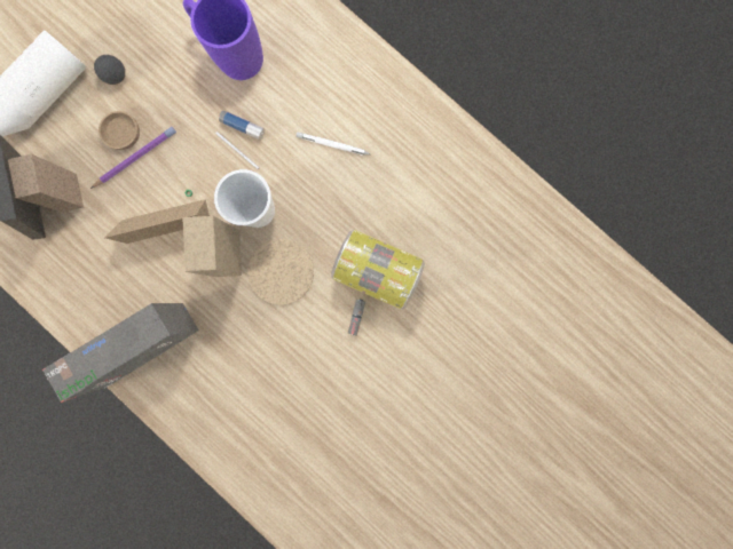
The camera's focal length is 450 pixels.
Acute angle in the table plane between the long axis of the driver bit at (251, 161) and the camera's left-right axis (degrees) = 41
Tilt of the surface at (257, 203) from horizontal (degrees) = 0
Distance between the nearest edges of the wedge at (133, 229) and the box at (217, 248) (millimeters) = 15
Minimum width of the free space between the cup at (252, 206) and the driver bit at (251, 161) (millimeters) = 34
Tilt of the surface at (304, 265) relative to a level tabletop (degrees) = 0
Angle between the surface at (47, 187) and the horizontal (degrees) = 90
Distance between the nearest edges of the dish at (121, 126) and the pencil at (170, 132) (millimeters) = 11
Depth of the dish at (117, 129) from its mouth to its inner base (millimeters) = 11
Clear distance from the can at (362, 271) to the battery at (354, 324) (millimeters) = 16
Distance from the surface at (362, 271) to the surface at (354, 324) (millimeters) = 91
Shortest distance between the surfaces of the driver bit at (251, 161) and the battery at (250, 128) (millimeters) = 14
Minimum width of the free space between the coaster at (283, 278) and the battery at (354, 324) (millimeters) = 68
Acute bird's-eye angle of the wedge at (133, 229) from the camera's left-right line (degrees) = 14
